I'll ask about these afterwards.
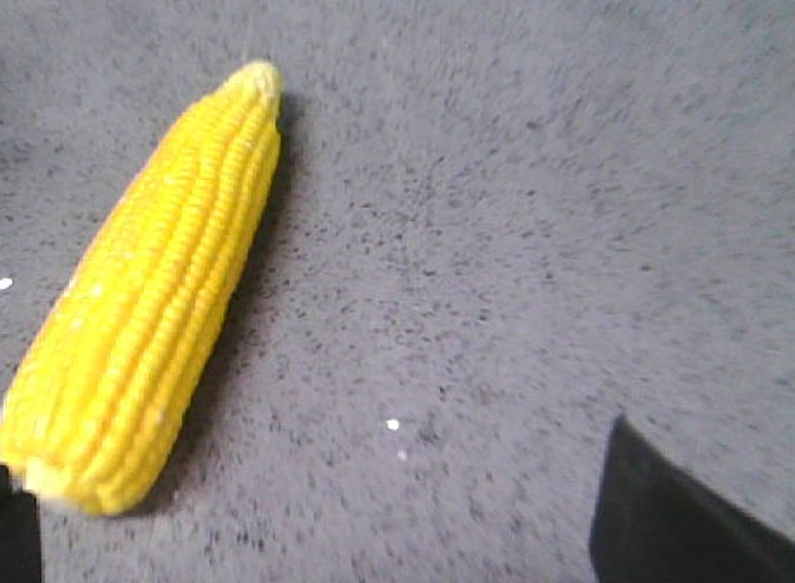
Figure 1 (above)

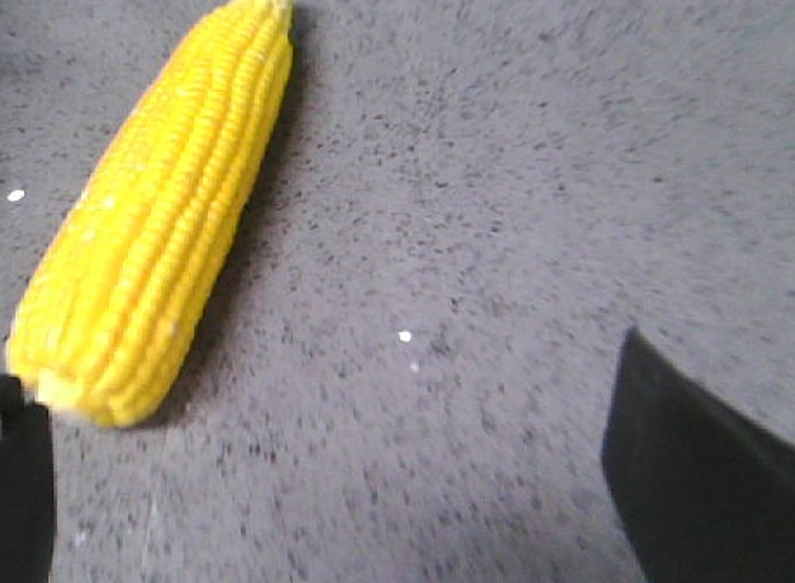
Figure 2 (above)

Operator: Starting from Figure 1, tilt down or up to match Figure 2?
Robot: down
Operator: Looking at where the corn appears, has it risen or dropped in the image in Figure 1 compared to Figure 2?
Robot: dropped
